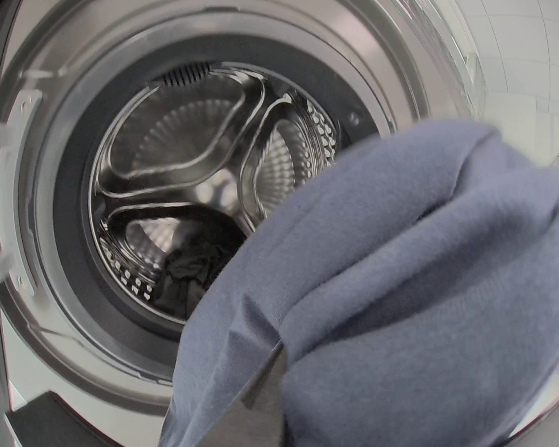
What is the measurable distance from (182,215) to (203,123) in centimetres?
18.4

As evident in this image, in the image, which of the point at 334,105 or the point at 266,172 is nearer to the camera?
the point at 334,105

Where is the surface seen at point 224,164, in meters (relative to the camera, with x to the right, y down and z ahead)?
(-0.110, -0.117, 0.372)

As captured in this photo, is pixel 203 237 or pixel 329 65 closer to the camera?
pixel 329 65

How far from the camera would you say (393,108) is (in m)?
0.147

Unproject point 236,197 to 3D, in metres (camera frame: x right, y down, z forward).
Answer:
(-0.091, -0.055, 0.410)

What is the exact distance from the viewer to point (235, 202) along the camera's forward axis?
0.412m

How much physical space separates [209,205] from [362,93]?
34.4 centimetres

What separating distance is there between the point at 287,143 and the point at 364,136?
0.285 m

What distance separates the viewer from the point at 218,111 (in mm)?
345

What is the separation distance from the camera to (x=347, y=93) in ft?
0.444

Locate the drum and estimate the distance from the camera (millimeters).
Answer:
(197,171), 357 millimeters

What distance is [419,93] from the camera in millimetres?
148

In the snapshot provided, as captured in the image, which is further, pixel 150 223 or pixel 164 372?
pixel 150 223

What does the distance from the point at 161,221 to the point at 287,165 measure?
12.03 inches

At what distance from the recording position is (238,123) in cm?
36.2

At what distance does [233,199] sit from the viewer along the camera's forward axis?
1.340 ft

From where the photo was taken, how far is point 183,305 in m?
0.271
